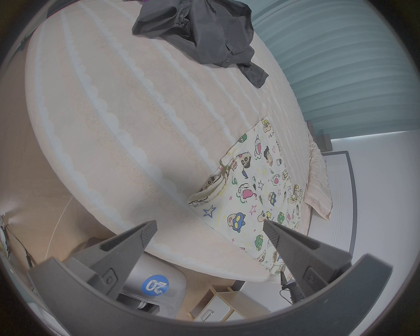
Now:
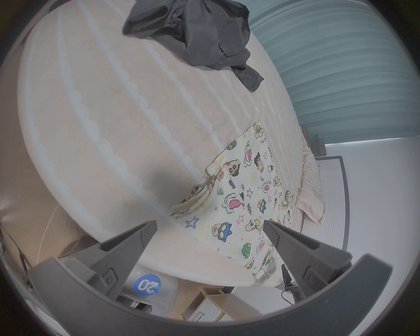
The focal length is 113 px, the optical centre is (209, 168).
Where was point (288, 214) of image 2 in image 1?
[297, 208]
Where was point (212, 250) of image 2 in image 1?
[227, 240]
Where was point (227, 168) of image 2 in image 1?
[239, 160]
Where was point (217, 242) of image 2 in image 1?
[232, 232]
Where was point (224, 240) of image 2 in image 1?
[238, 231]
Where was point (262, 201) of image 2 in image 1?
[272, 193]
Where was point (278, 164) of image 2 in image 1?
[286, 158]
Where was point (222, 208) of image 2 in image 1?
[236, 198]
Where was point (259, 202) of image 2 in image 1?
[270, 195]
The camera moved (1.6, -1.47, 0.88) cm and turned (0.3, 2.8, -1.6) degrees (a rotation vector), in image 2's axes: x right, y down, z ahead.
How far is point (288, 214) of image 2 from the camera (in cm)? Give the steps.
In image 1: (297, 208)
Lens distortion: too large to triangulate
Estimated depth ≈ 48.2 cm
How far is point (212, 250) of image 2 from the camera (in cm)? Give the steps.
In image 1: (227, 240)
Lens distortion: too large to triangulate
Estimated depth ≈ 19.4 cm
